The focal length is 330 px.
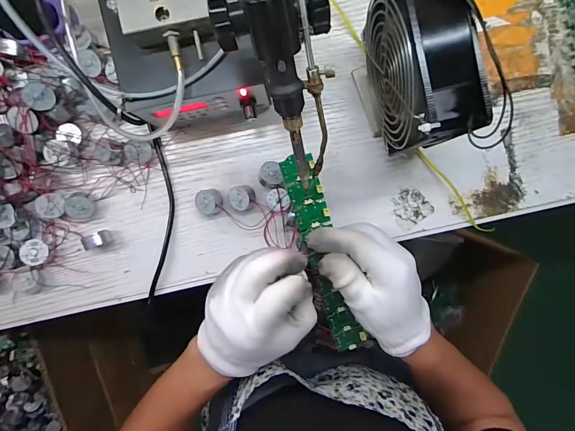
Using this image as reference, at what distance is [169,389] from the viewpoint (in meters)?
0.328

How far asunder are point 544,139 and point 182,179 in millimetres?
367

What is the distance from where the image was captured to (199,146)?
1.101 feet

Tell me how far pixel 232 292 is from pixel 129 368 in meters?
0.427

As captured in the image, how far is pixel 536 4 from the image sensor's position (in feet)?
1.037

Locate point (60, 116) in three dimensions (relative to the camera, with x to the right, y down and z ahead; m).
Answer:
(-0.207, -0.091, 0.319)

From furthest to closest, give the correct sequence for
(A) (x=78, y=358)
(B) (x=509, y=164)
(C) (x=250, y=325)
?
1. (A) (x=78, y=358)
2. (B) (x=509, y=164)
3. (C) (x=250, y=325)

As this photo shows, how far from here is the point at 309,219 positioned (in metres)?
0.300

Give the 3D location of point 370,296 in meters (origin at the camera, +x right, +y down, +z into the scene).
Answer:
(0.069, 0.067, 0.272)

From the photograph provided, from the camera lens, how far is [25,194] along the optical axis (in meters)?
0.327

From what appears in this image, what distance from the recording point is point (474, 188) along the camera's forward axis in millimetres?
329

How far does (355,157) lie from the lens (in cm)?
33.5

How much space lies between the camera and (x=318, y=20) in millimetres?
189

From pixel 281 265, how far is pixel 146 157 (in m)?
0.174

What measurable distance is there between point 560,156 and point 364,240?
23.2 cm

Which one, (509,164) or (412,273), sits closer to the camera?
(412,273)

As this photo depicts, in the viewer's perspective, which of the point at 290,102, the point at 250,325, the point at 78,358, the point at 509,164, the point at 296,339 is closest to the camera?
the point at 290,102

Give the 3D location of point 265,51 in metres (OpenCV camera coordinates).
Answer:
(-0.012, -0.091, 0.187)

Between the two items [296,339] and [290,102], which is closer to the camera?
[290,102]

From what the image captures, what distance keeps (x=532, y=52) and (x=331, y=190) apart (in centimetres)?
24.2

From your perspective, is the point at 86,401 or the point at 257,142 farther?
the point at 86,401

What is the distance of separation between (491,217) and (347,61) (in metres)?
0.215

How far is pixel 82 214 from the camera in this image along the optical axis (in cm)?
33.1
